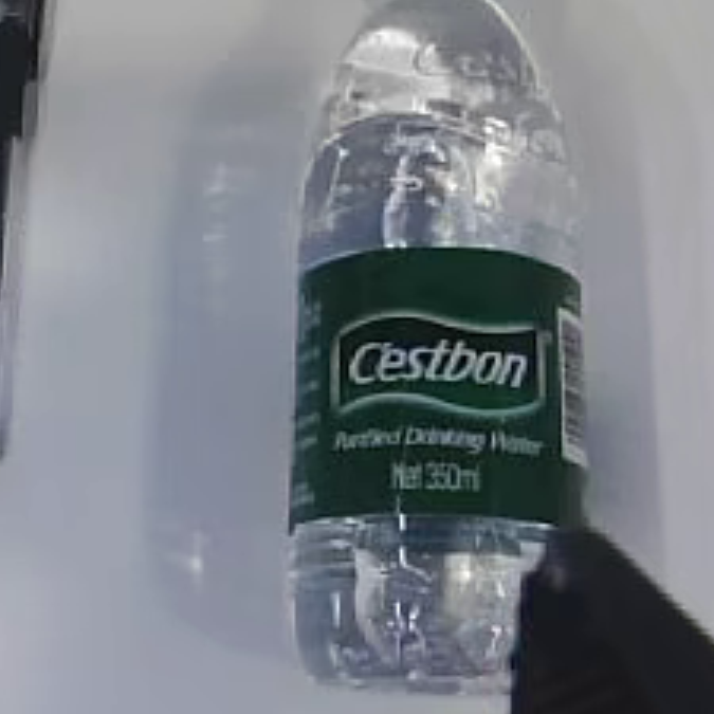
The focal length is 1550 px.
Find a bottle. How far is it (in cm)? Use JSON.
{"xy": [436, 433], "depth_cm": 29.7}
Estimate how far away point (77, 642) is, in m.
0.353
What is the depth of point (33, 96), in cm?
40.0
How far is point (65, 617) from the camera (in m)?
0.355
